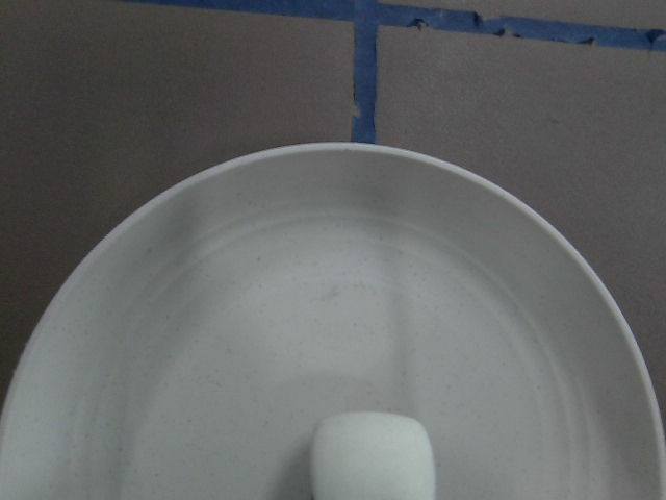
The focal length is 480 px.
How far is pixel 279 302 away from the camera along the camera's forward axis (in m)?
0.171

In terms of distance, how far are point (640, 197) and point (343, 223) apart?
0.124 metres

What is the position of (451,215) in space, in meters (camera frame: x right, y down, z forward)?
(0.041, -0.013, 0.171)

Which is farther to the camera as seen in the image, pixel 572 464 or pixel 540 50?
pixel 540 50

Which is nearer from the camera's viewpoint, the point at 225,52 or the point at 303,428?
the point at 303,428

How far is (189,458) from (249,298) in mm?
56

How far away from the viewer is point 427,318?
0.174 meters

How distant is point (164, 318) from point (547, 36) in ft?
0.633

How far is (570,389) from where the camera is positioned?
16.8 cm

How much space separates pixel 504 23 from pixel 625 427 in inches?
6.45

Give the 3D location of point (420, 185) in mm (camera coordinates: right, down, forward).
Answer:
(30, -23, 167)

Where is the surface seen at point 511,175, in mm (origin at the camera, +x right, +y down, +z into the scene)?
(71, -31, 193)

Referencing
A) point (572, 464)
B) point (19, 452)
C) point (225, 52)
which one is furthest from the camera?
point (225, 52)

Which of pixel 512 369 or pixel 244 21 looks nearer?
pixel 512 369

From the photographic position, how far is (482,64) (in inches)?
7.94

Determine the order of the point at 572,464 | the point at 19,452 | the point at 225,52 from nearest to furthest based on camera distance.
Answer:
1. the point at 19,452
2. the point at 572,464
3. the point at 225,52

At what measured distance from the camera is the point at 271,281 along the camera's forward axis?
0.562ft

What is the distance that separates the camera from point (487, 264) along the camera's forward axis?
0.174 m

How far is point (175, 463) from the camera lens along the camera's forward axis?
6.22 inches

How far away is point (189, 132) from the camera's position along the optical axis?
18.4 centimetres

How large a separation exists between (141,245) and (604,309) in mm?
152

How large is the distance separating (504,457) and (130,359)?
5.16 inches

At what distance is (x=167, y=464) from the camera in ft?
0.517
